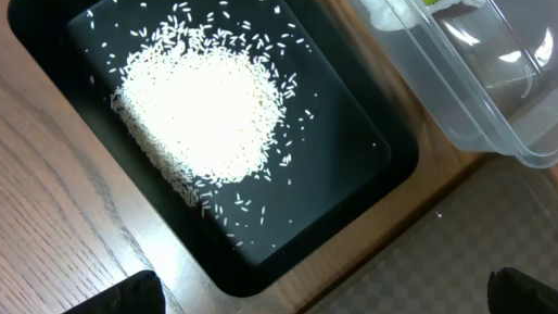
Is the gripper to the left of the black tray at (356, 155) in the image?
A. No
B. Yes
B
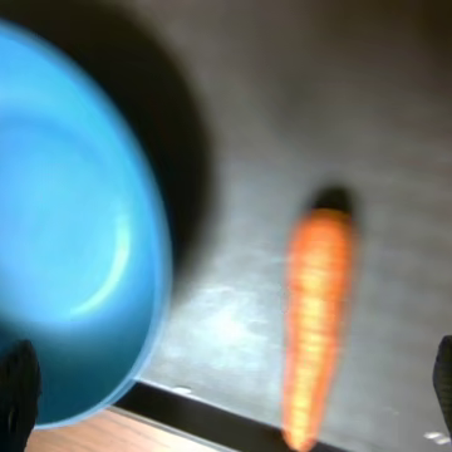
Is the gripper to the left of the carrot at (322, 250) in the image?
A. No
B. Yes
B
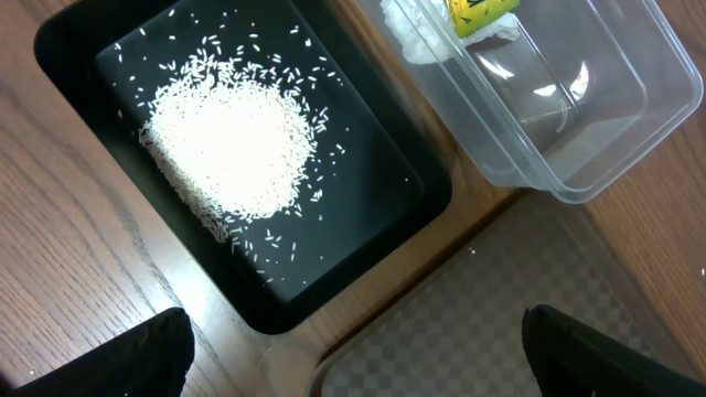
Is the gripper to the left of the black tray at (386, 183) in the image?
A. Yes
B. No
A
